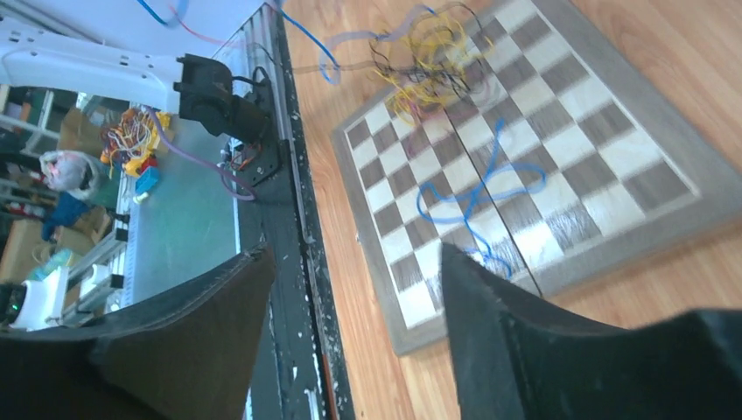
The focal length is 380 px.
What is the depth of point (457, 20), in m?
0.438
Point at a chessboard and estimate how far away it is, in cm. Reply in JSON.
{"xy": [642, 185], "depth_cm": 26.7}
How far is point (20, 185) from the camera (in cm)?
407.0
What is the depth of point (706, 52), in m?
0.286
